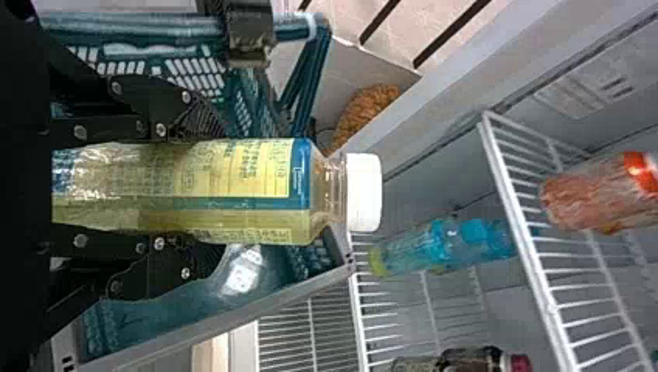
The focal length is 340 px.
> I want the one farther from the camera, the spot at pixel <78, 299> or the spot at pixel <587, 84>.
spot at pixel <587, 84>
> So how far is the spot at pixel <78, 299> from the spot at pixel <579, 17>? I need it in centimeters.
40.6
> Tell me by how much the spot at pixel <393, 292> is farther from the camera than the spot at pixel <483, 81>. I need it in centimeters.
23.8
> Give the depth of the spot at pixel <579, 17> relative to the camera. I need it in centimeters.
30.1
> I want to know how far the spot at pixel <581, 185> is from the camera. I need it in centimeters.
34.7
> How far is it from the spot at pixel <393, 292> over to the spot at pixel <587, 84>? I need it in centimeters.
42.5
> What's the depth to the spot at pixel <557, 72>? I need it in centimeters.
36.9
